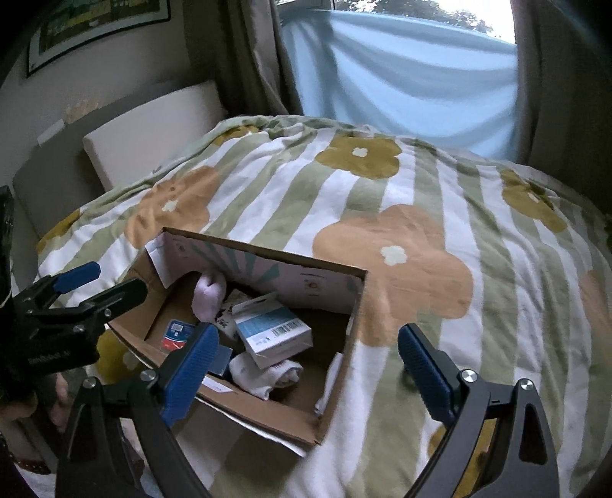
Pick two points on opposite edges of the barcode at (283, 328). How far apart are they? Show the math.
True span: about 3.3 cm
Edges: (273, 333), (300, 321)
Span in pixels = sqrt((300 - 273)^2 + (333 - 321)^2) = 30 px
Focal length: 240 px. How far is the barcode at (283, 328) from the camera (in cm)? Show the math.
Distance = focal length * true span / span in pixels = 240 * 3.3 / 30 = 26.4 cm
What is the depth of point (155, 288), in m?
0.32
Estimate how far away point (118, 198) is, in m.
0.52
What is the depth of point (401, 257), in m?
0.36
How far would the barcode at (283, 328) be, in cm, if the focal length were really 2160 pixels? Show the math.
Distance = focal length * true span / span in pixels = 2160 * 3.3 / 30 = 237.6 cm
